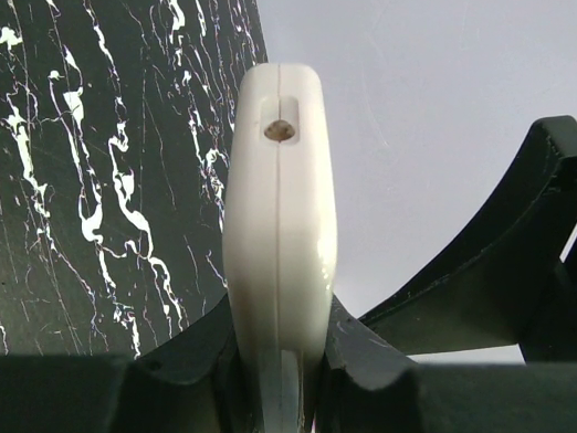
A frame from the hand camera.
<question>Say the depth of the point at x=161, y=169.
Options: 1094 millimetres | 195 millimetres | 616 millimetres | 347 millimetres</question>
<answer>347 millimetres</answer>
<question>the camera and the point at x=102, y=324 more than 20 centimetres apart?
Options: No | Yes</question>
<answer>Yes</answer>
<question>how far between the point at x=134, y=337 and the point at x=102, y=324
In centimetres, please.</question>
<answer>3.1 centimetres</answer>
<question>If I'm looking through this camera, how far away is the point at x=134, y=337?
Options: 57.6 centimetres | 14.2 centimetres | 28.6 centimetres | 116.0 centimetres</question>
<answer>28.6 centimetres</answer>
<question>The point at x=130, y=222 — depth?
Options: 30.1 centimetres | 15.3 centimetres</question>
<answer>30.1 centimetres</answer>
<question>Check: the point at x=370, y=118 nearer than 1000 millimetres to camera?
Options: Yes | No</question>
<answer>Yes</answer>
